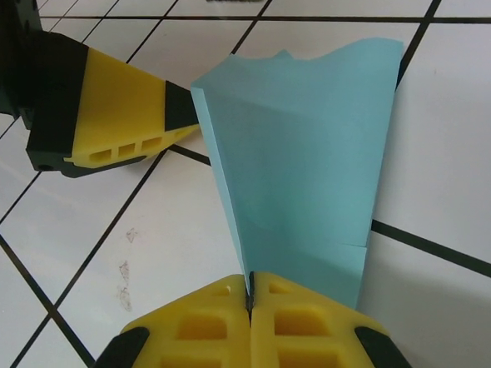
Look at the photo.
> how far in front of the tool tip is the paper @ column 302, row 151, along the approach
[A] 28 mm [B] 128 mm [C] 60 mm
C
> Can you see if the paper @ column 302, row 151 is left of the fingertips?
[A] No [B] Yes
A
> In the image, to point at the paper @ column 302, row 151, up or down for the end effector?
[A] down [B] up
B
